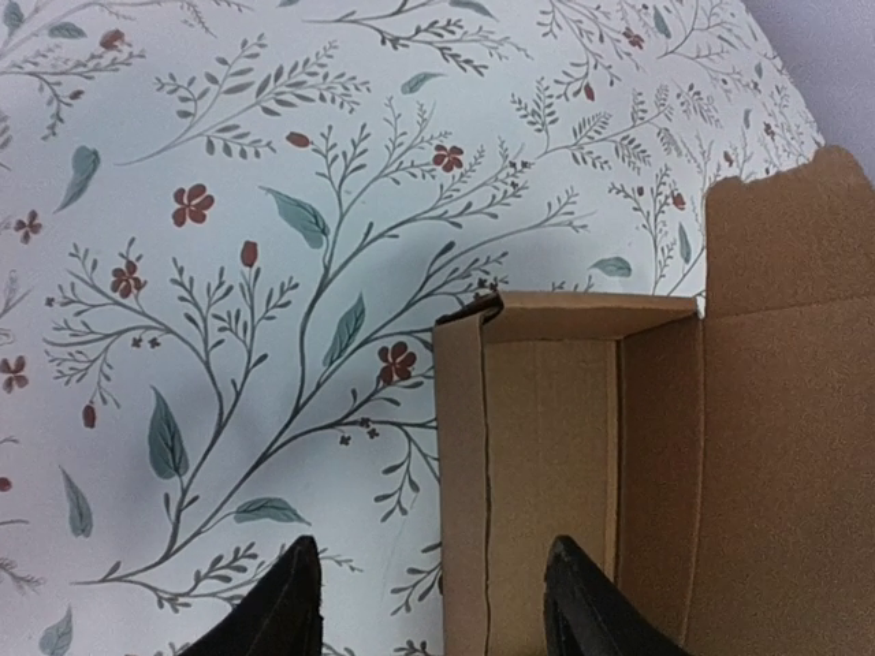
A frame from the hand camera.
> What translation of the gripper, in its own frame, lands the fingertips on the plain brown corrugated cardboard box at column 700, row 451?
4.0 in to the right, then 0.9 in down, then 2.3 in forward
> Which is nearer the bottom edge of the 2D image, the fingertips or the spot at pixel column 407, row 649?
The spot at pixel column 407, row 649
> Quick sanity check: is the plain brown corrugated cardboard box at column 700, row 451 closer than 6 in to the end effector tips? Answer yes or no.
Yes
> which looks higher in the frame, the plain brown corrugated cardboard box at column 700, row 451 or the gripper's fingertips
The plain brown corrugated cardboard box at column 700, row 451
